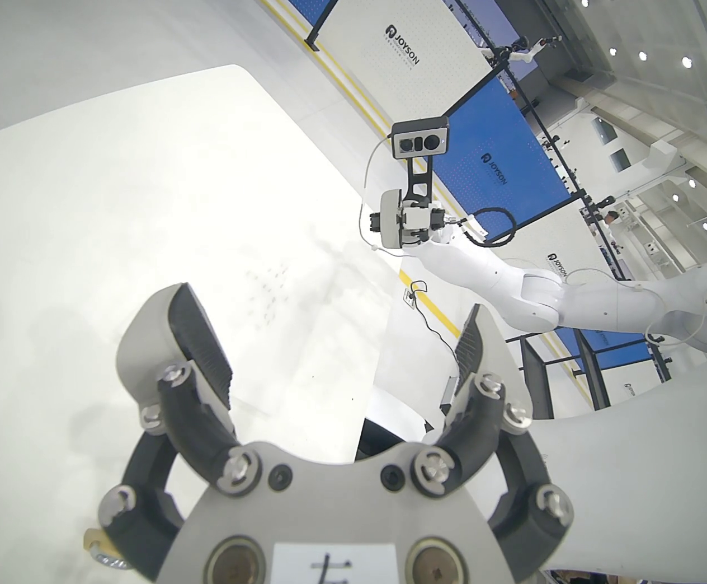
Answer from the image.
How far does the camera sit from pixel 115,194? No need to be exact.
Close to 29 cm.
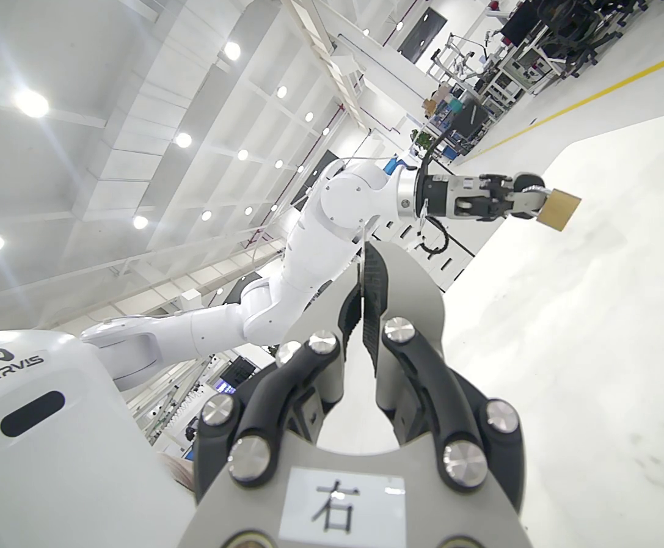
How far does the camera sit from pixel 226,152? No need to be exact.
Close to 439 cm.
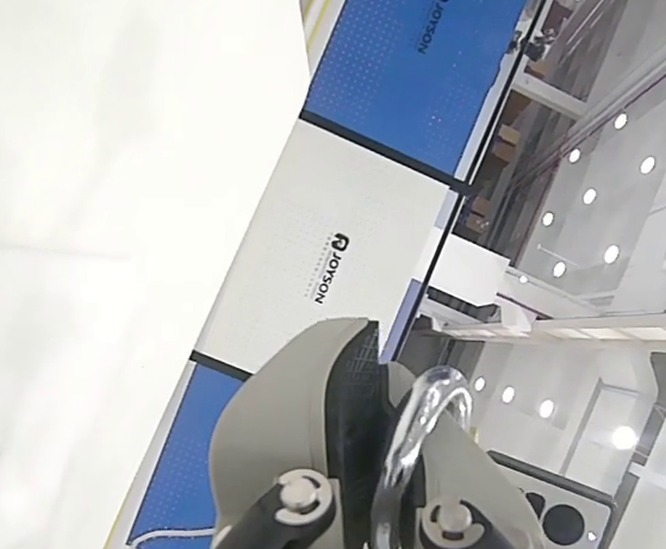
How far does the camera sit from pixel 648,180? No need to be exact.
Close to 713 cm.
